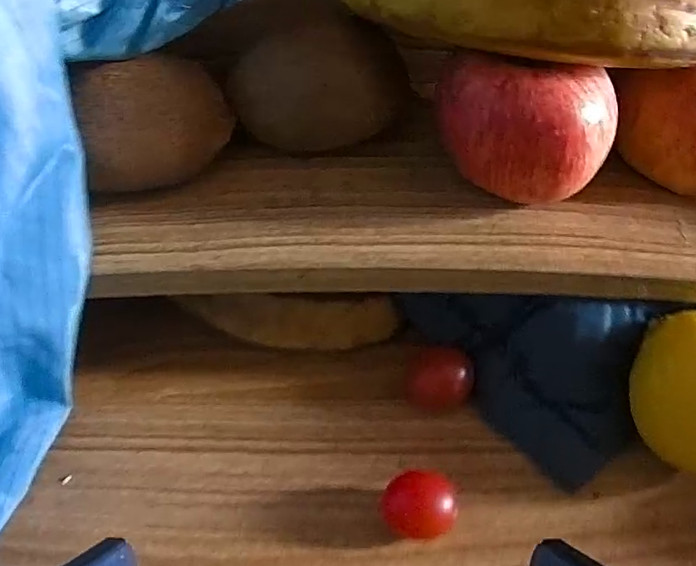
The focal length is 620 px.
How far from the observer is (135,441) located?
0.720 feet

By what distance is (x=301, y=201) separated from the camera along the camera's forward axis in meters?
0.212

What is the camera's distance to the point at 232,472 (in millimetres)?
212

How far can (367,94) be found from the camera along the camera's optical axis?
0.209m

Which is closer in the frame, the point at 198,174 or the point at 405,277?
the point at 405,277

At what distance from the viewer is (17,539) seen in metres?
0.188

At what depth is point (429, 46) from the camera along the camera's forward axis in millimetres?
209

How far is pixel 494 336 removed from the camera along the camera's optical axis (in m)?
0.224

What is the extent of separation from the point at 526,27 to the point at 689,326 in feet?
0.378

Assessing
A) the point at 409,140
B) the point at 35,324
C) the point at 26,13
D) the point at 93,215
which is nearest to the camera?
the point at 26,13

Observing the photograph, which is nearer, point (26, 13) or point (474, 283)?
point (26, 13)

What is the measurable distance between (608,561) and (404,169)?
0.525ft

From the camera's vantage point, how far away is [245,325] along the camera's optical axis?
237 millimetres

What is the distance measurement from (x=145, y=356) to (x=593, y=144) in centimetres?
19.0

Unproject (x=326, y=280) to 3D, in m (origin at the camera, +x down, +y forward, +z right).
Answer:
(-0.001, 0.195, -0.007)

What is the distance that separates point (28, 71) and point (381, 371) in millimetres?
169

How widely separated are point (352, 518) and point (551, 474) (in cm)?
7.5

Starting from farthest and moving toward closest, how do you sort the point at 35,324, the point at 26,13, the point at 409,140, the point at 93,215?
the point at 409,140, the point at 93,215, the point at 35,324, the point at 26,13

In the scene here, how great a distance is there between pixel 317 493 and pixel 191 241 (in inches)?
3.82

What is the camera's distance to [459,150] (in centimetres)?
19.2

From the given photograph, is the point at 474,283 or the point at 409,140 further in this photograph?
the point at 409,140

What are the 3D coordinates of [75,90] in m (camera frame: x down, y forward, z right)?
(-0.069, 0.190, -0.091)

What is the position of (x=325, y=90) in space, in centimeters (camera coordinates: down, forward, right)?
(-6.7, 20.5, -0.7)
